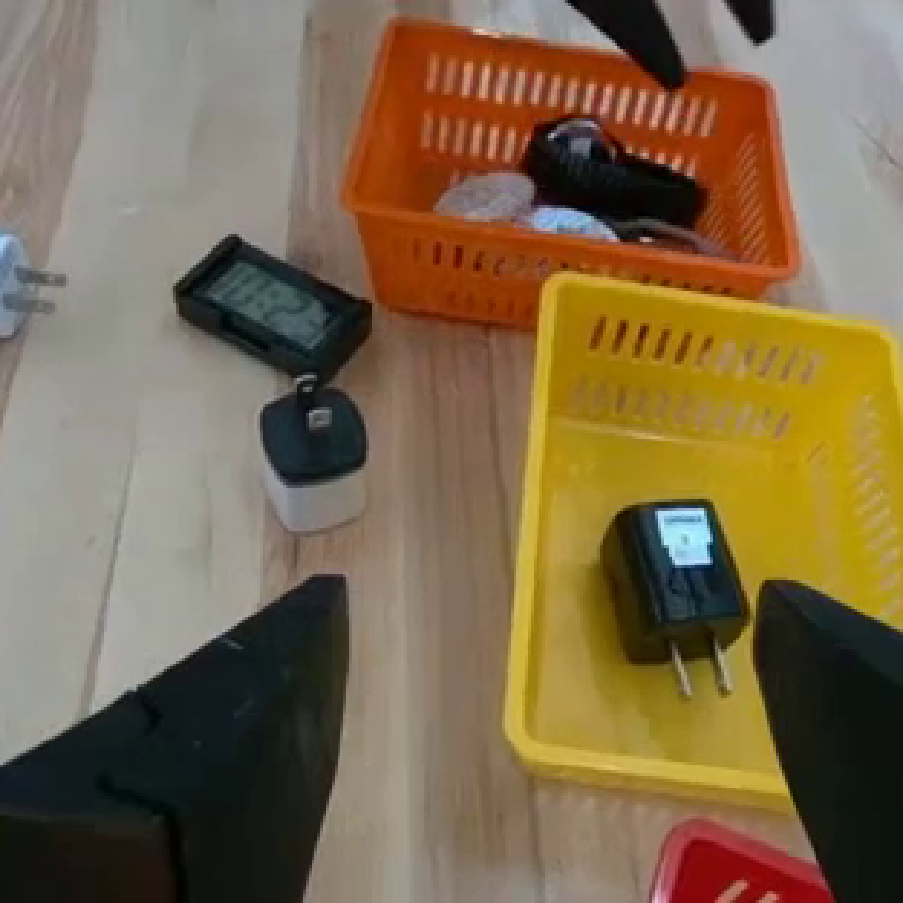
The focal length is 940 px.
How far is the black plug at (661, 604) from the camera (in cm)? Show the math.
True span ~ 3.6 cm
Opposite edges: (617, 615), (740, 585)
Span in the image = sqrt((740 - 617)**2 + (615 - 585)**2) = 127 px
Depth = focal length * true span / span in the image = 940 * 3.6 / 127 = 26.6 cm
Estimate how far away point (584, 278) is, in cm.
29.2
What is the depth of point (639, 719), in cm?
26.9
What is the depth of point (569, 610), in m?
0.288
